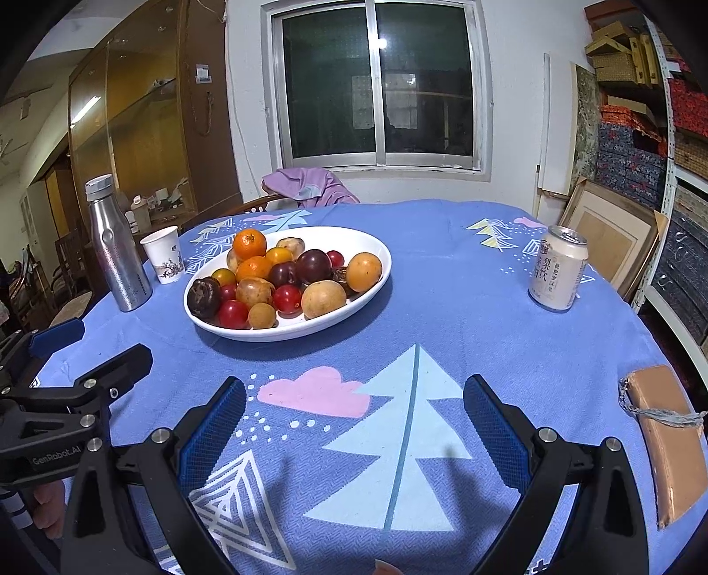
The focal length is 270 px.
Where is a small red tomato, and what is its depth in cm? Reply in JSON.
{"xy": [286, 298], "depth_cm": 26.4}
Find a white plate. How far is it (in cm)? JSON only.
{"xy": [345, 240], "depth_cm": 38.9}
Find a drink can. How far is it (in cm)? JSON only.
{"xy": [556, 276], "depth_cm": 24.3}
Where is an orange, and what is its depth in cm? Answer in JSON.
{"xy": [249, 242], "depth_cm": 31.4}
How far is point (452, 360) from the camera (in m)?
0.224
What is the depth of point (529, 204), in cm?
121.1
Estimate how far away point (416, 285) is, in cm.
32.5
